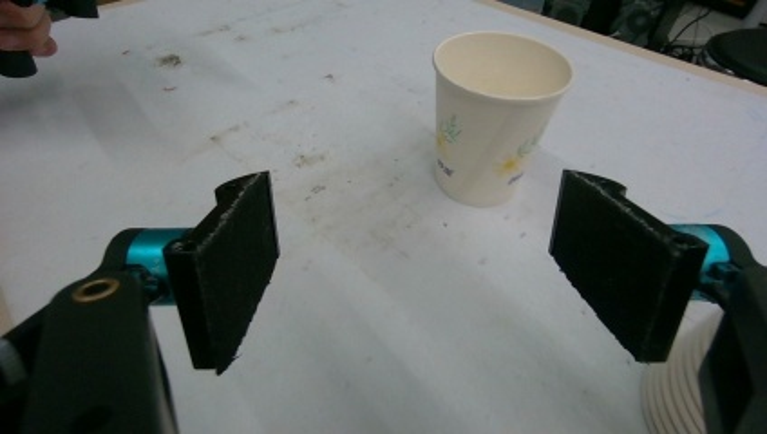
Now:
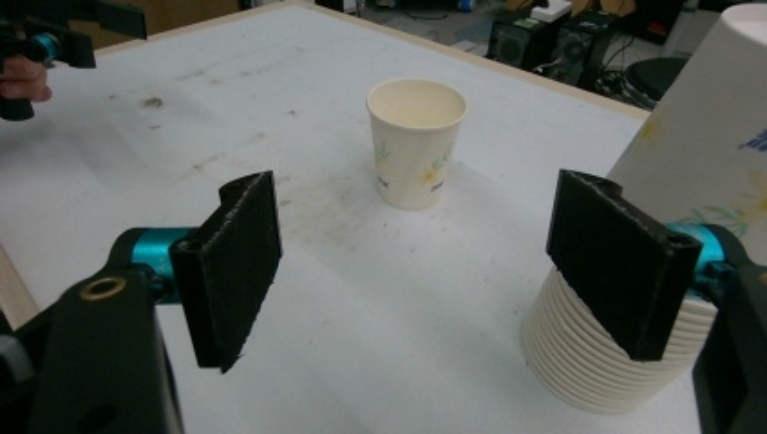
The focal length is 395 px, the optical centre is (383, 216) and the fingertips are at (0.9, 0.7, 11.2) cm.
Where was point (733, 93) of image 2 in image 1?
out of view
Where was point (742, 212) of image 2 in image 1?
out of view
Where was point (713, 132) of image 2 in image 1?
out of view
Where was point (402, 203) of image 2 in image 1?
[468, 197]
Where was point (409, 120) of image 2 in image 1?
[493, 87]
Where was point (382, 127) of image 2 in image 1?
[455, 95]
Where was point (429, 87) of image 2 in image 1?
[519, 44]
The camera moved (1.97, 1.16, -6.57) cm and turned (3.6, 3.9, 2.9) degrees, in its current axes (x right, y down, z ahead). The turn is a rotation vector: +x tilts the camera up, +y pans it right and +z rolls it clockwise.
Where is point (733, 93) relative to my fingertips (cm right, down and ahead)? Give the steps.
Same point in image 1: out of view, so can't triangulate
Depth ≈ 10.6 cm
Right of the camera = (x - centre x) * depth / focal length = (733 - 383) * 10.6 / 395 = 9.4 cm
Down from the camera = (y - centre y) * depth / focal length = (93 - 216) * 10.6 / 395 = -3.3 cm
From the fingertips = (right, down, depth) - fingertips = (9.4, -3.3, 10.6) - (0.9, 0.7, 11.2) = (8.5, -4.0, -0.6) cm
Between the fingers? no
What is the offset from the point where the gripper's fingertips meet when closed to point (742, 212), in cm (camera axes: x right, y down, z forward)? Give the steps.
Same point in image 1: out of view, so can't triangulate
Depth ≈ 11.4 cm
Right of the camera = (x - centre x) * depth / focal length = (742 - 383) * 11.4 / 395 = 10.4 cm
Down from the camera = (y - centre y) * depth / focal length = (212 - 216) * 11.4 / 395 = -0.1 cm
From the fingertips = (right, down, depth) - fingertips = (10.4, -0.1, 11.4) - (0.9, 0.7, 11.2) = (9.5, -0.8, 0.2) cm
Between the fingers? no
